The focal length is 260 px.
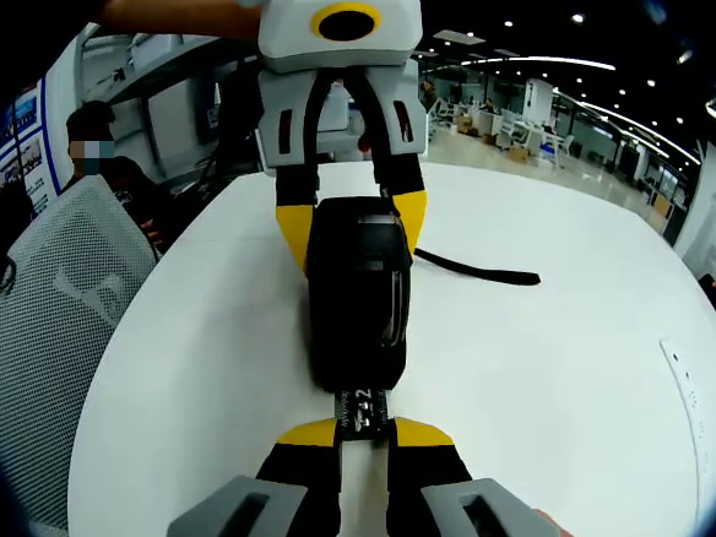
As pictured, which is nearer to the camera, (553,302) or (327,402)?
(327,402)

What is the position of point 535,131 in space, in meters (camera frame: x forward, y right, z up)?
(3.130, 2.876, 2.373)

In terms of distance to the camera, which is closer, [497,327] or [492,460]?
[492,460]

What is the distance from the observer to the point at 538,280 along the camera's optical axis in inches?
7.98

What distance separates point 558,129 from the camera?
11.353 feet

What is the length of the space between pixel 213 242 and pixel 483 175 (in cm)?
46.7

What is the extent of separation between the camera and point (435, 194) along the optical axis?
351 millimetres

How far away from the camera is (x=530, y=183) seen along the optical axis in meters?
0.446

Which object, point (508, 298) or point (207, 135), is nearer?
point (508, 298)

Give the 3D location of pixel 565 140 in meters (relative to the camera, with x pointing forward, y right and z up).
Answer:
(3.262, 3.826, 2.558)

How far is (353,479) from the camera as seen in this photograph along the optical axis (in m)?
0.095

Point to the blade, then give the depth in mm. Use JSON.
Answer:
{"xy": [363, 407], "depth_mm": 116}

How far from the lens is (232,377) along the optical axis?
0.465 feet

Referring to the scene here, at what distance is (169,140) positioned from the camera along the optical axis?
178.1cm

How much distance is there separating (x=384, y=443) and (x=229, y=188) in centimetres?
46.7

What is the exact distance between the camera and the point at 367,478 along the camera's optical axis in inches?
3.76

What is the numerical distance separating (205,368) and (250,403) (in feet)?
0.151

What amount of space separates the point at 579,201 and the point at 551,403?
0.532 metres
